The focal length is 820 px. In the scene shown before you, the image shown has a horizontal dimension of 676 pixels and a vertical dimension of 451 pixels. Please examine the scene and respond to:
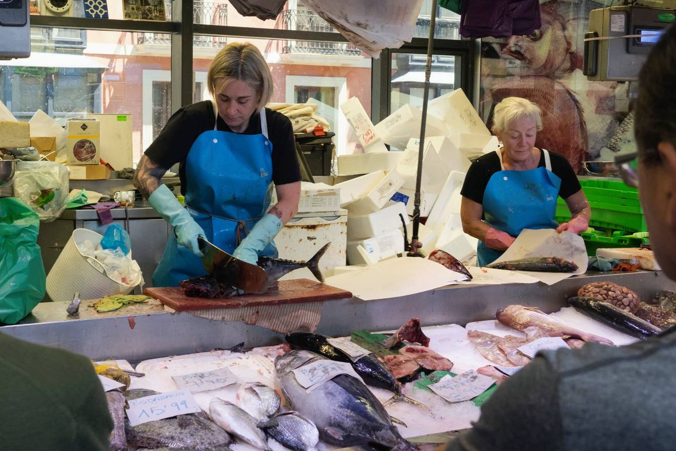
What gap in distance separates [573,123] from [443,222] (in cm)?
235

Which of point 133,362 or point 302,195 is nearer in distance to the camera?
point 133,362

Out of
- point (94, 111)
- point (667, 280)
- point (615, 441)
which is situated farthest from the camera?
point (94, 111)

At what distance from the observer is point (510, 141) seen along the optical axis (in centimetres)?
478

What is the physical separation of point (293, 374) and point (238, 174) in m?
1.60

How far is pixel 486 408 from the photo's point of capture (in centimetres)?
95

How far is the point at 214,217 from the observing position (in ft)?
12.8

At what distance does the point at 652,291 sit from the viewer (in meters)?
4.07

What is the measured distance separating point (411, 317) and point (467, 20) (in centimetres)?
186

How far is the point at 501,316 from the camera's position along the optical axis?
3486mm

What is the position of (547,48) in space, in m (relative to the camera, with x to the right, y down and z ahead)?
(2.13, -1.82, 8.58)

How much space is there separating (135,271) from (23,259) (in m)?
0.80

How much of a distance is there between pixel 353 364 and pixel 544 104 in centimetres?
653

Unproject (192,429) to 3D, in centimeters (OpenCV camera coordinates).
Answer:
(-39, 54, 216)

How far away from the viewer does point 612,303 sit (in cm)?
358

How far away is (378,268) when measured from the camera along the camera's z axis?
3667 millimetres

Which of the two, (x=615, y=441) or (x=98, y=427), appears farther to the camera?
(x=98, y=427)

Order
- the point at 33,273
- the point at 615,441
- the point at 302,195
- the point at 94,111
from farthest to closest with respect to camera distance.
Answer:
the point at 94,111
the point at 302,195
the point at 33,273
the point at 615,441

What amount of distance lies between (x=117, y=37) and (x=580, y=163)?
4.67 meters

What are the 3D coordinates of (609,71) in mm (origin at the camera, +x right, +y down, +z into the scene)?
(1497, -855, 4670)

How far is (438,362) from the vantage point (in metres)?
2.88

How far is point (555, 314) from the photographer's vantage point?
3.63 meters

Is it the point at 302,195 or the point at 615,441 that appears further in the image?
the point at 302,195
